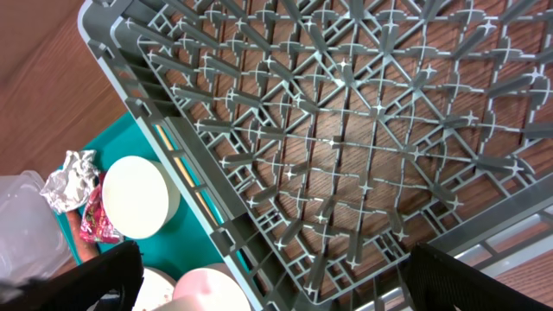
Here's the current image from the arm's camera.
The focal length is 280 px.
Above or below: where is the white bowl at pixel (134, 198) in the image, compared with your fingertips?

above

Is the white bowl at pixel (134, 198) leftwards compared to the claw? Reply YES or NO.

YES

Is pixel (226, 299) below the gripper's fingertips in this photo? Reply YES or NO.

YES

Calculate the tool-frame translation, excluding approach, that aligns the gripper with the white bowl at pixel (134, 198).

20.4 centimeters to the left / 15.4 centimeters down

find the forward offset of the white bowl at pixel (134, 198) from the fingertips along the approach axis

26.7 centimeters

